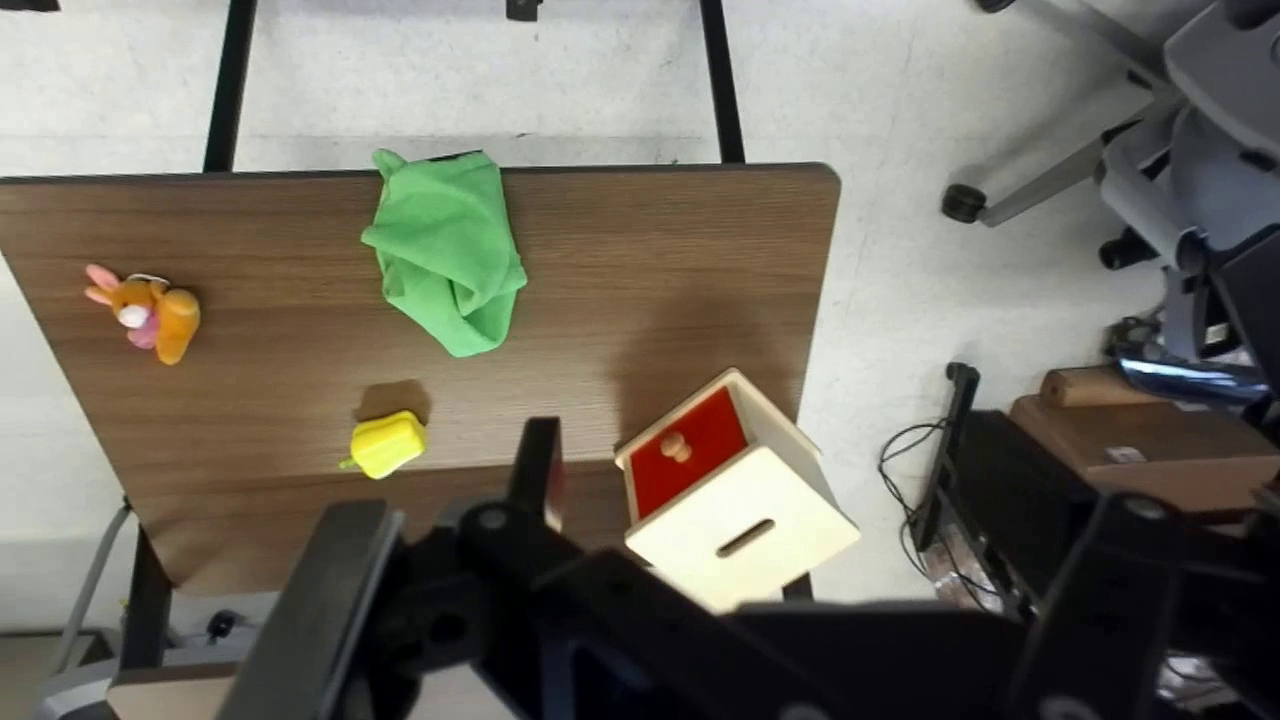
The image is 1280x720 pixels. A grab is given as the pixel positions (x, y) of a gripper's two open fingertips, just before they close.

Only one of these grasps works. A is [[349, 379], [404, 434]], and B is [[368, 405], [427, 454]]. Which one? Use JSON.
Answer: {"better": "B", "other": "finger_hits_object"}

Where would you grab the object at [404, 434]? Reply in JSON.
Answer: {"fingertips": [[370, 406], [414, 463]]}

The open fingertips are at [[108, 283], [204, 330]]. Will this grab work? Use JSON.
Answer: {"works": true}

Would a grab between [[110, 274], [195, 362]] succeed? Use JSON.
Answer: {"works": true}

